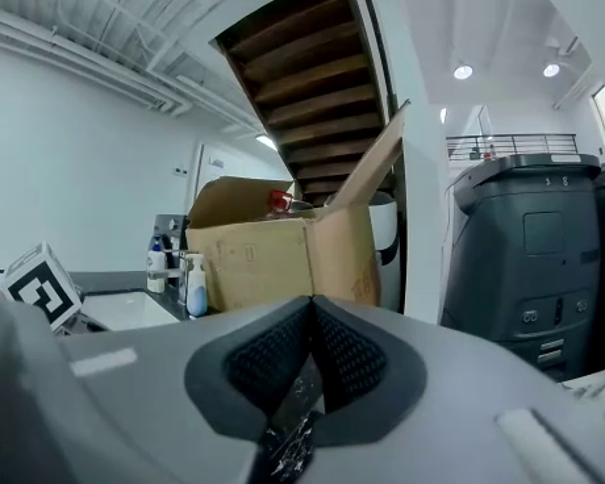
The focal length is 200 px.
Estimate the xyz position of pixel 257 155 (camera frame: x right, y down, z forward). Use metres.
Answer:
(-0.880, -1.600, 3.474)

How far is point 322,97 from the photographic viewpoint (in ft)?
4.972

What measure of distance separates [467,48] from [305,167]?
4197 mm

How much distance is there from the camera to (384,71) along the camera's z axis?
1.373 metres

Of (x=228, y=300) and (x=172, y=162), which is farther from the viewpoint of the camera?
(x=172, y=162)

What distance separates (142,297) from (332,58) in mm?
1976

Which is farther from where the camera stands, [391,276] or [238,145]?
[238,145]

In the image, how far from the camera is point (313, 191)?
2569 millimetres

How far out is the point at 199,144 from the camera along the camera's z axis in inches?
98.88

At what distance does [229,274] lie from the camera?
1.707 ft

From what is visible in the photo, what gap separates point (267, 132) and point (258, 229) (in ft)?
6.335

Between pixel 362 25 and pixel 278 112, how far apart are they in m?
1.163

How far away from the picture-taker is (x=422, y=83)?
0.433m

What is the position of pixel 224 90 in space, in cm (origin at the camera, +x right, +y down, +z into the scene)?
(-102.0, -183.8, 194.3)

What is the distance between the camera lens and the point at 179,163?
92.39 inches

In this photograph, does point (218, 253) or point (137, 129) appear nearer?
point (218, 253)

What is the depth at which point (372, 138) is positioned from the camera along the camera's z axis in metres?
1.755
